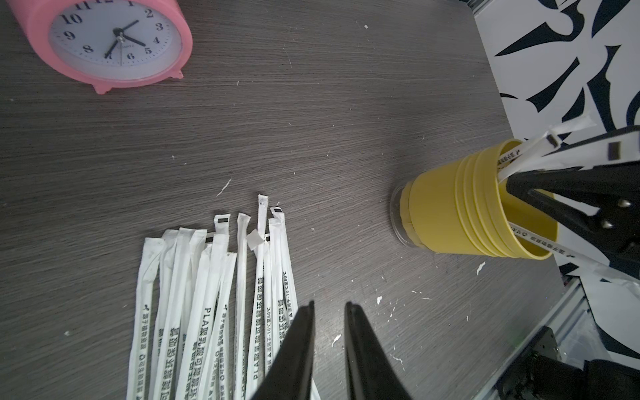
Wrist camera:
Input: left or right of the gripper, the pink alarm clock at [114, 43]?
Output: Measured against the claw, the pink alarm clock at [114, 43] lies left.
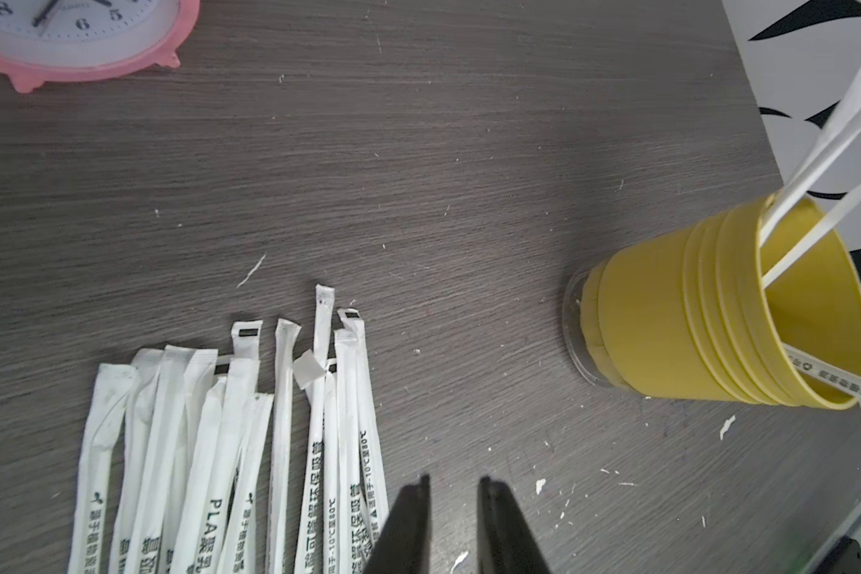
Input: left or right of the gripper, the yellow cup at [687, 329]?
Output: Measured against the claw, the yellow cup at [687, 329] lies right.
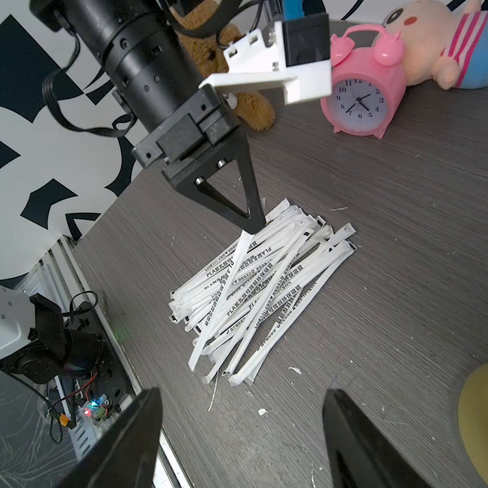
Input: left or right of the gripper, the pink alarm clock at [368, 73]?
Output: Measured against the claw, the pink alarm clock at [368, 73] lies right.
